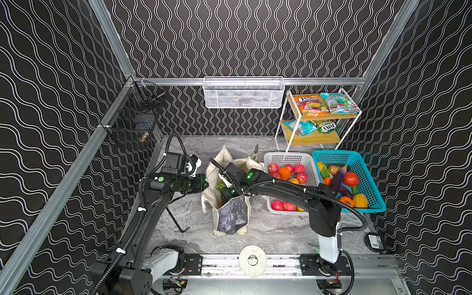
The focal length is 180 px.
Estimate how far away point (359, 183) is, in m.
0.959
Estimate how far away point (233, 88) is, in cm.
60.5
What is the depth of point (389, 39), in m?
0.786
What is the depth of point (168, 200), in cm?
50.9
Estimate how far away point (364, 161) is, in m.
0.973
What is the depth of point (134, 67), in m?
0.909
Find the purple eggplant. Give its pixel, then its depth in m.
(338, 179), 0.959 m
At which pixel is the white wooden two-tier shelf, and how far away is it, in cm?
(324, 118), 84.2 cm
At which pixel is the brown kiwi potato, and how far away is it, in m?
(333, 169), 1.006 m
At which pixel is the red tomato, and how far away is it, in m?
(351, 179), 0.945 m
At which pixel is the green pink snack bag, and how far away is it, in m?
(338, 104), 0.858 m
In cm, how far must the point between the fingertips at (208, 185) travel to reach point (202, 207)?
9.3
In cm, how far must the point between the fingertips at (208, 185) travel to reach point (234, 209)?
14.5
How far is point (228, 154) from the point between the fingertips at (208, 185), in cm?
15.9
